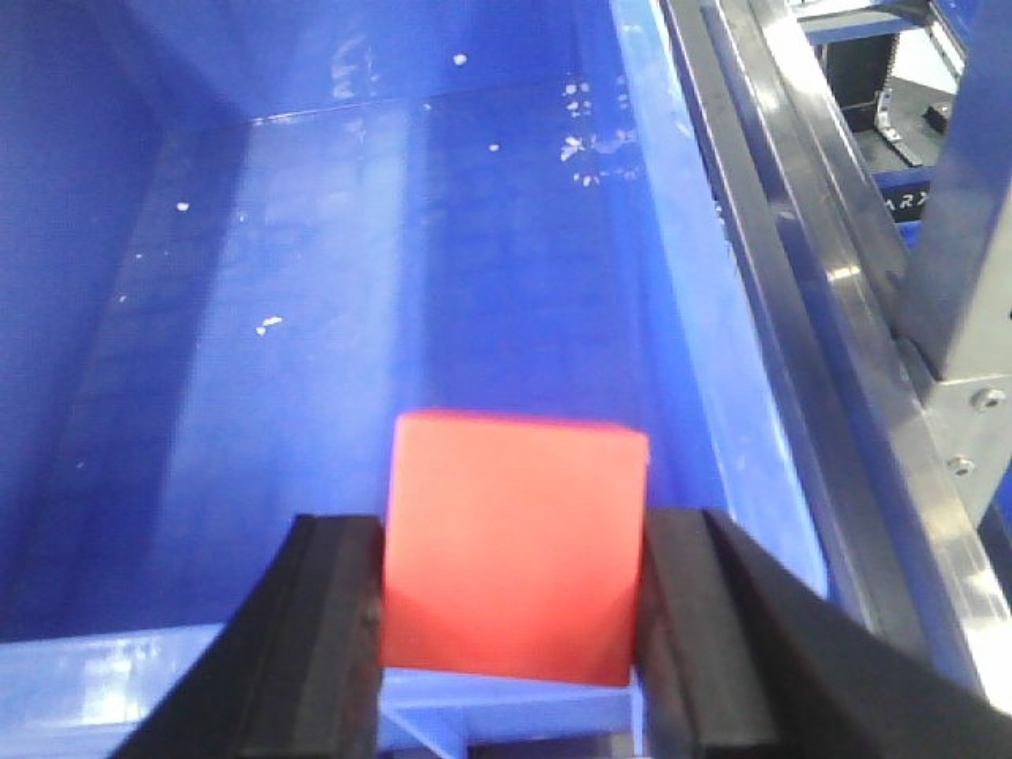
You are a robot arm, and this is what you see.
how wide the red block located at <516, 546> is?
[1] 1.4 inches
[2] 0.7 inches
1
